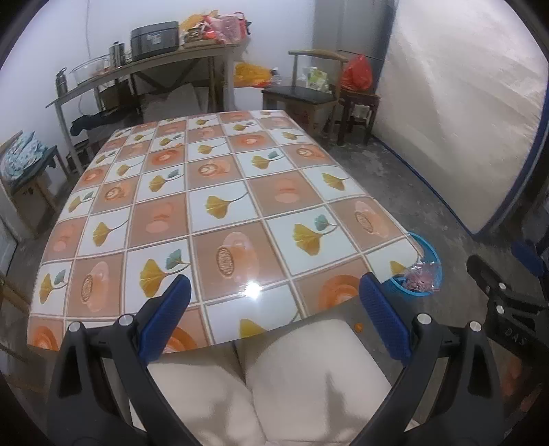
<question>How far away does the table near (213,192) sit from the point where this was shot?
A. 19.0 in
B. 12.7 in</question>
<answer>B</answer>
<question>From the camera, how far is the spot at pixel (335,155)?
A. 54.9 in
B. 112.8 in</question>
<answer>A</answer>
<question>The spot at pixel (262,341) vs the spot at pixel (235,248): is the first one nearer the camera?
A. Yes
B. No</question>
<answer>A</answer>
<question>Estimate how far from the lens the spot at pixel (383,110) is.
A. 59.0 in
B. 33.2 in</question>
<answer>A</answer>
